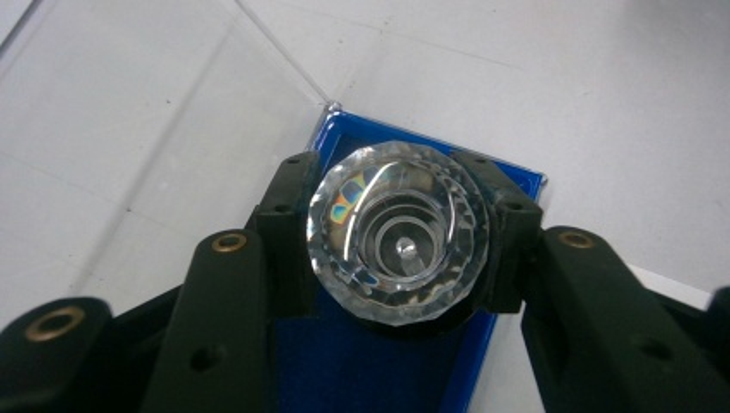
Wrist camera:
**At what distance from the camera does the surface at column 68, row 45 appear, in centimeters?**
19.1 centimeters

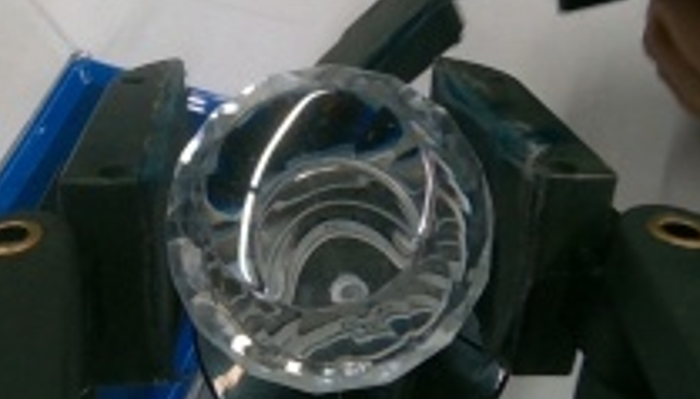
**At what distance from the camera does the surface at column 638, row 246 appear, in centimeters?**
7.9 centimeters

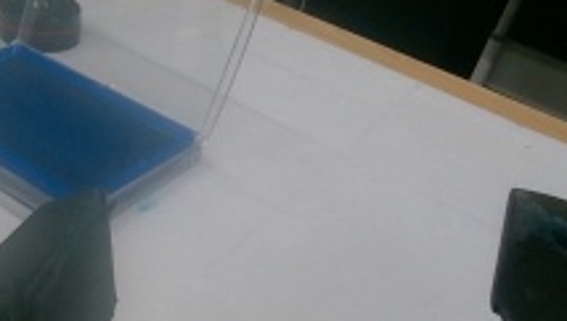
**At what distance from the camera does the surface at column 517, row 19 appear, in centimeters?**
161.9 centimeters

